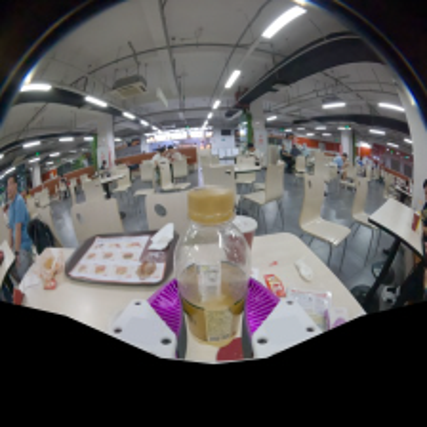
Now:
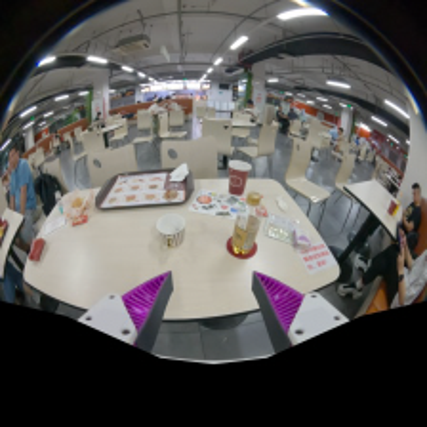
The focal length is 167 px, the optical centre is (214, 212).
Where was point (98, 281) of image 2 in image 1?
out of view
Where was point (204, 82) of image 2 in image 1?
[207, 130]
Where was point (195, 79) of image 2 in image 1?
[197, 126]
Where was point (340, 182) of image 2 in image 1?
[357, 212]
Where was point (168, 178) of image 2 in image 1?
[148, 244]
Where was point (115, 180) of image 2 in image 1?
[92, 242]
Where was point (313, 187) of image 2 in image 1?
[331, 227]
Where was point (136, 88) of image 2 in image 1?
[141, 138]
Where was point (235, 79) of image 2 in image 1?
[236, 123]
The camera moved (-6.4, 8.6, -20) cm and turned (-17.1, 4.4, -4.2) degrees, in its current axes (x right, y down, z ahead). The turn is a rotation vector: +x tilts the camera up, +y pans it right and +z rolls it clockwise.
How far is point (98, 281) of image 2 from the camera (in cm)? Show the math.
Match in image 1: out of view, so can't triangulate
Estimated depth: about 33.1 cm
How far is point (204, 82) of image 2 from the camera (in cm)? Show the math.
Match in image 1: (207, 130)
Lens distortion: too large to triangulate
Estimated depth: about 562.6 cm
